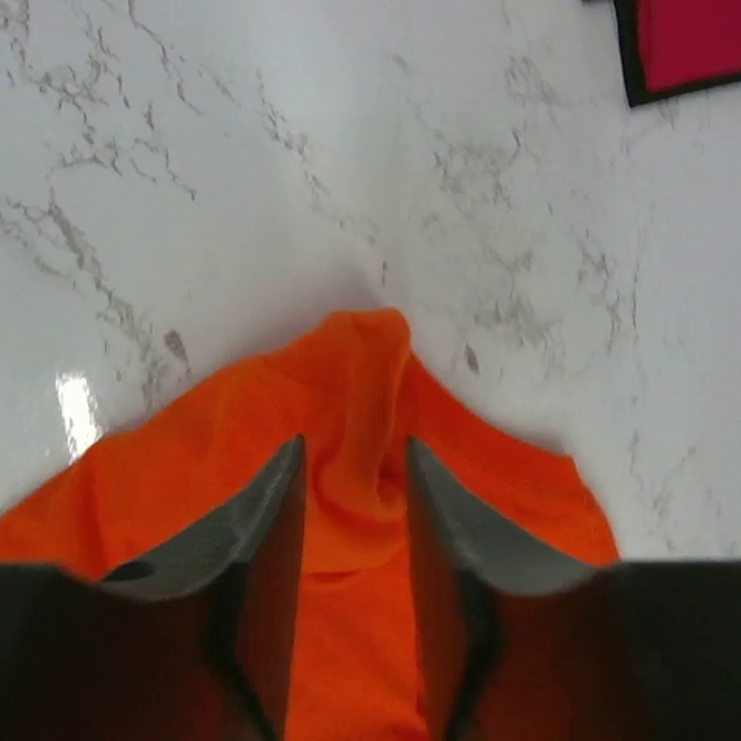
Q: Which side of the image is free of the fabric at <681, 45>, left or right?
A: Left.
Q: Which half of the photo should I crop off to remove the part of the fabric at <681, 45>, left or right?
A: Right.
